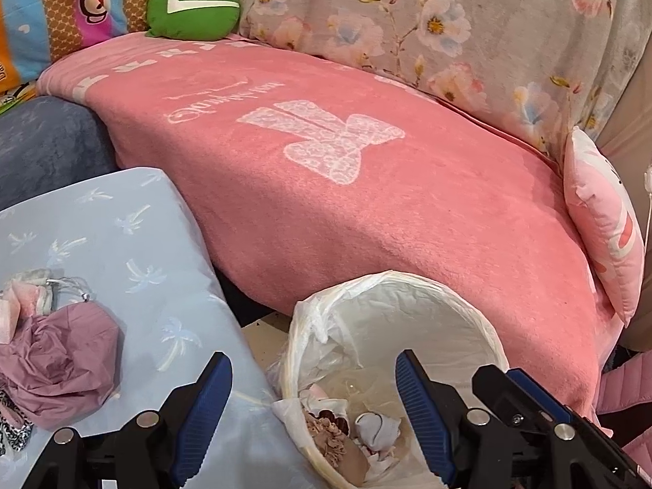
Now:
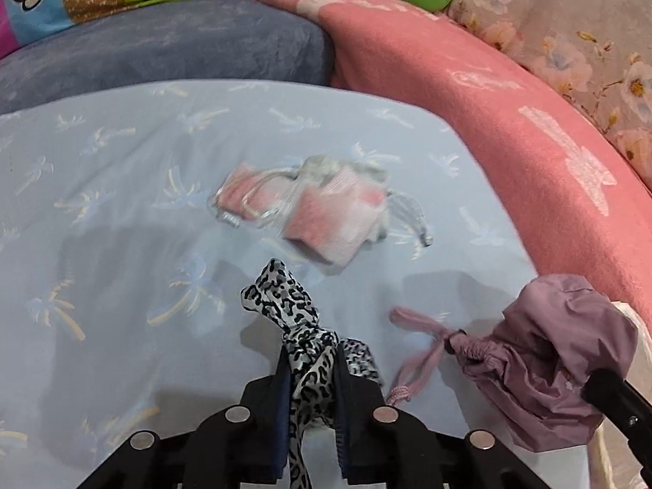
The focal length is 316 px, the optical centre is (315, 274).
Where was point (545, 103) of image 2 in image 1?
[313, 88]
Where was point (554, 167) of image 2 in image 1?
[263, 163]
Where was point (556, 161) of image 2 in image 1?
[267, 155]
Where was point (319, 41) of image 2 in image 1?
[90, 123]
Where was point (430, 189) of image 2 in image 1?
[104, 255]
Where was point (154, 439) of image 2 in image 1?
on the gripper
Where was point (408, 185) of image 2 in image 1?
[84, 262]
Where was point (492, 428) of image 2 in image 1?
hidden
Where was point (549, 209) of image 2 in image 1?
[272, 207]
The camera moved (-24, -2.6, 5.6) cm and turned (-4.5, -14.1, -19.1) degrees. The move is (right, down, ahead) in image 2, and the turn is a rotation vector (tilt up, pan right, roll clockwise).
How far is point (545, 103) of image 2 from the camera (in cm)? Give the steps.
Match in image 1: (313, 88)
Lens distortion: too large to triangulate
Estimated depth ≈ 48.8 cm
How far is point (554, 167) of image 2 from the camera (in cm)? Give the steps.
Match in image 1: (263, 163)
Lens distortion: too large to triangulate
Estimated depth ≈ 31.5 cm
